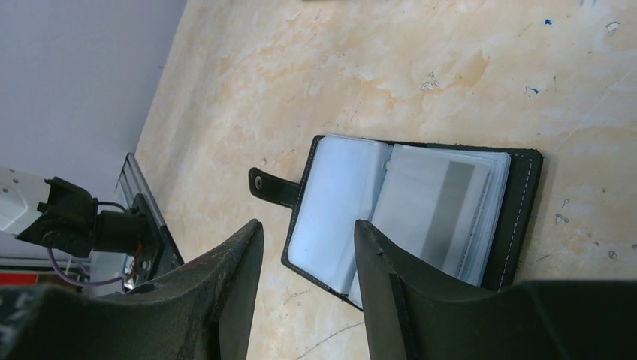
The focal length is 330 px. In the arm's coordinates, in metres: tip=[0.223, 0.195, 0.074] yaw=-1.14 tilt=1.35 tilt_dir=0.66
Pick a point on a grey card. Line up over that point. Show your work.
Grey card: pixel (440, 214)
Where the gripper would land: (390, 245)
Offset right in the image ≈ 0.039 m
Offset up in the image ≈ 0.008 m
Image right, in the arm's axes = (cos(yaw), sin(yaw)) = (cos(-1.14), sin(-1.14)) = (0.418, -0.909)
Image up, in the arm's axes = (-sin(yaw), cos(yaw)) = (0.909, 0.418)
Move = offset right × image right + offset up × image up = 0.039 × (0.418, -0.909) + 0.008 × (0.909, 0.418) = (0.024, -0.032) m
Target = tip + move = (0.223, 0.195) + (0.024, -0.032) = (0.247, 0.163) m
Length of the move = √(0.024² + (-0.032)²) = 0.040 m
Lined up before moving (within 0.02 m)? 0.040 ≥ 0.02, so no
